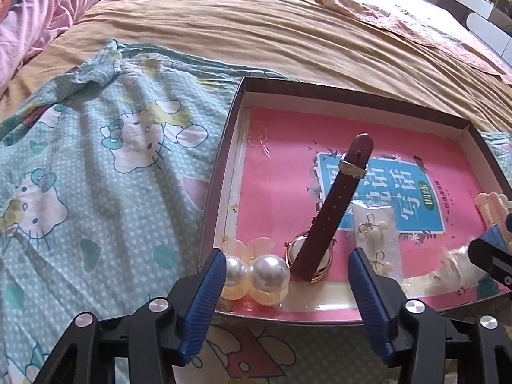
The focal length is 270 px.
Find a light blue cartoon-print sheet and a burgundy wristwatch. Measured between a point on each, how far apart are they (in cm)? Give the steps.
Light blue cartoon-print sheet: pixel (75, 210), depth ≈ 17.8 cm
Burgundy wristwatch: pixel (306, 255), depth ≈ 15.8 cm
Offset across the image ≈ 19.6 cm
Depth offset = 17.8 - 15.8 = 2.0 cm
Total distance = √(offset across the image² + depth offset²) = √(19.6² + 2.0²) = 19.7 cm
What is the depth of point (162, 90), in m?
0.282
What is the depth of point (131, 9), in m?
0.478
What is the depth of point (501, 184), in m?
0.235
